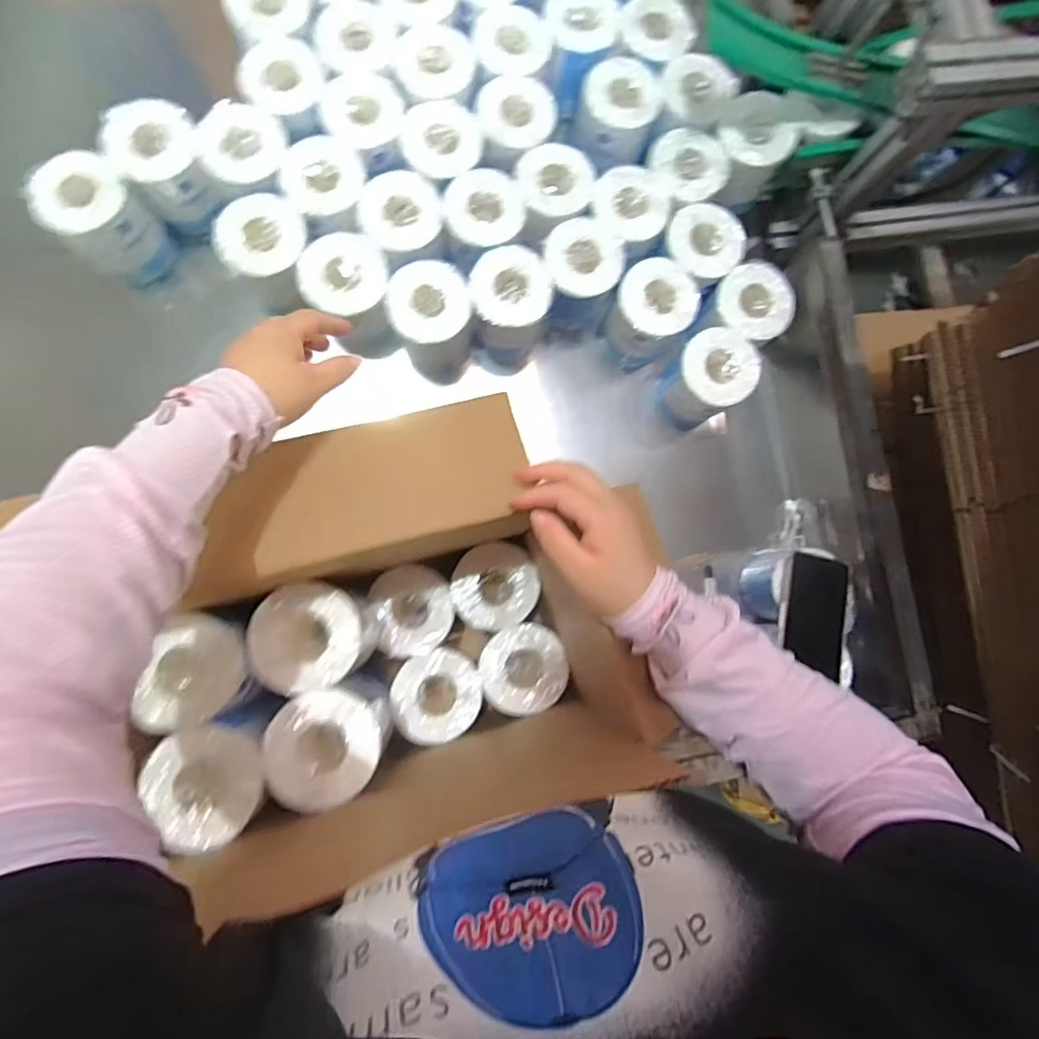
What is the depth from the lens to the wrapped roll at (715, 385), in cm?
75.4
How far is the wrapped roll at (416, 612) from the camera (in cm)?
64.6
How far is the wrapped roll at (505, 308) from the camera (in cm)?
74.1
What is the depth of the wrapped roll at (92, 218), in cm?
69.1
